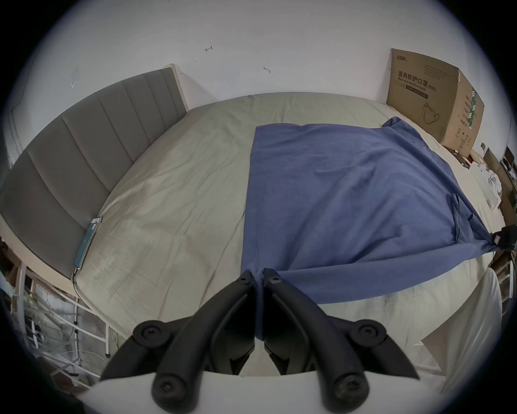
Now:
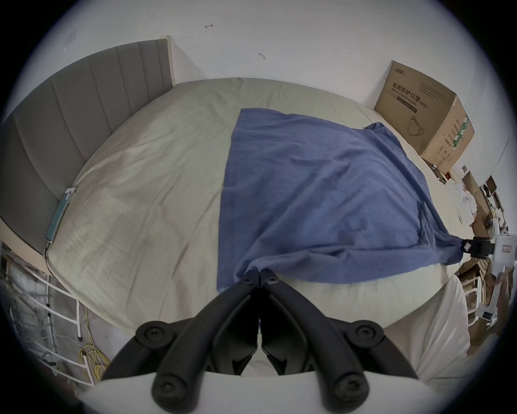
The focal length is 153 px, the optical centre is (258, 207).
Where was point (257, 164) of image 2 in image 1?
[279, 182]
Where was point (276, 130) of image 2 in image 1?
[294, 144]
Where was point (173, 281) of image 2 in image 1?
hidden
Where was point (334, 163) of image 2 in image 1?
[359, 169]
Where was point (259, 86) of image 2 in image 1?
[271, 101]
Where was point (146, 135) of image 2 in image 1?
[166, 164]
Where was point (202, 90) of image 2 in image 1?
[215, 113]
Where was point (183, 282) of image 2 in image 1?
hidden
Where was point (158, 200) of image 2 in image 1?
[182, 229]
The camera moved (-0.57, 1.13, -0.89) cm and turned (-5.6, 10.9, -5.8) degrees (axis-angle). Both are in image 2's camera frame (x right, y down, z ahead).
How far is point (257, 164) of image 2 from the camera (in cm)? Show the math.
Match in image 1: (279, 182)
Lens distortion: small
Corrected for the turn = (279, 182) rotated by (5.6, -10.9, 5.8) degrees = (253, 167)
Parallax in x = 253 - 257 = -4 px, too small to triangulate
Depth ≈ 26.5 cm
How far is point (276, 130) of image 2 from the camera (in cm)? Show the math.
Match in image 1: (294, 144)
Lens distortion: too large to triangulate
Depth ≈ 33.8 cm
